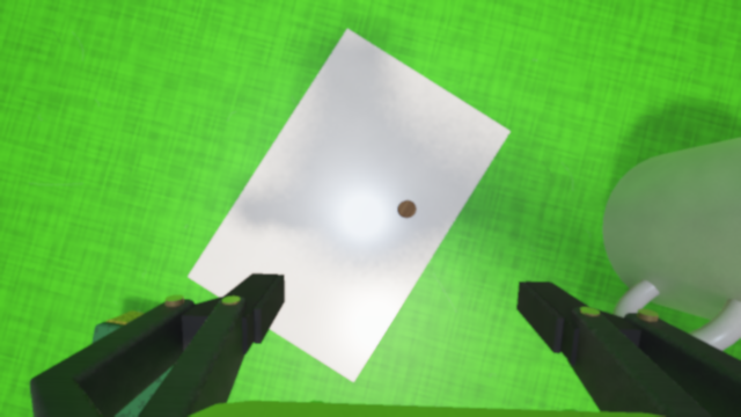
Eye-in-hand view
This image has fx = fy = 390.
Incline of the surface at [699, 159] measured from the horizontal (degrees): 90
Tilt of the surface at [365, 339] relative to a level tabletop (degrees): 0
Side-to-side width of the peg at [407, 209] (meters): 0.01
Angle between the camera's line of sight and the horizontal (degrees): 88
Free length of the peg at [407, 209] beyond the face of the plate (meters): 0.01
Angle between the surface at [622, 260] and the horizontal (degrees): 90
